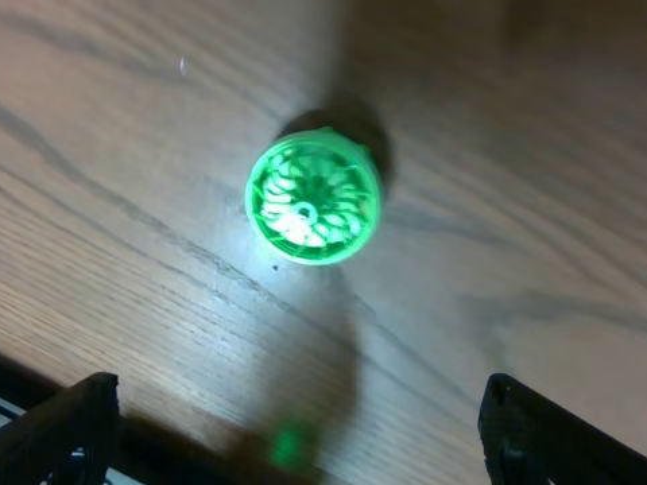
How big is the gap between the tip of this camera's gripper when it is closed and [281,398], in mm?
147

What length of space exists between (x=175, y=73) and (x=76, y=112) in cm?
5.2

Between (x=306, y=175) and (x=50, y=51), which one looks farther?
(x=50, y=51)

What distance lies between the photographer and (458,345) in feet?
0.674

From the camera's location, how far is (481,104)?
16.6cm

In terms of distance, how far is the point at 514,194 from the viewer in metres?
0.177

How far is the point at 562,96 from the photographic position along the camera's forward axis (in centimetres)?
16.1

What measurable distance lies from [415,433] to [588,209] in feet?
0.442

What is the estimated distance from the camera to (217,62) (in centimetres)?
17.2

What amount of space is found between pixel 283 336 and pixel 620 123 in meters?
0.163

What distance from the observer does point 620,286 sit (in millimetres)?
185

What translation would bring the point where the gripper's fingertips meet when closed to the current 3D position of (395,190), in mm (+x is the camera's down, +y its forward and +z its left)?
(-55, 87, -37)

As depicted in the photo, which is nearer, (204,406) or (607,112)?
(607,112)

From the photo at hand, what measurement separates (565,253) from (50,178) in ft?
0.763

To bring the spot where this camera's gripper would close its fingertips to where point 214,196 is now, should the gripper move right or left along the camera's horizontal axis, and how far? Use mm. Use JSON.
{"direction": "left", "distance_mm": 41}

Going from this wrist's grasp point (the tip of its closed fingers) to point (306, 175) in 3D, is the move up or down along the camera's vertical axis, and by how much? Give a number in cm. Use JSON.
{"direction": "up", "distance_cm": 5.8}

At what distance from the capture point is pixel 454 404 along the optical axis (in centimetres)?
21.8

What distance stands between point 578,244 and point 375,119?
0.313 feet

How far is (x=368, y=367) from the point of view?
0.217m

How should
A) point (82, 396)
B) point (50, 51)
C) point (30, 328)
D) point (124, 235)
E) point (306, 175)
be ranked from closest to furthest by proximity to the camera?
point (82, 396)
point (306, 175)
point (50, 51)
point (124, 235)
point (30, 328)

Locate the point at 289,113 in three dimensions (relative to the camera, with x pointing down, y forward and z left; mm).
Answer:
(-52, 176, 14)

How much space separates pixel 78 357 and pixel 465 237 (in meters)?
0.218

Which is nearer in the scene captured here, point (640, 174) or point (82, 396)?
point (82, 396)

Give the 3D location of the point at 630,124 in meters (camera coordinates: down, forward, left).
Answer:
(-0.042, 0.163, -0.109)

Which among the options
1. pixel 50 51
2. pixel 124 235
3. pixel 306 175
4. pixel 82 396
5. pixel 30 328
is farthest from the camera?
pixel 30 328

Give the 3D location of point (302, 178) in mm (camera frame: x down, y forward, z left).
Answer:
(-23, 159, 8)

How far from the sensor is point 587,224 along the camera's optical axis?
0.177 meters
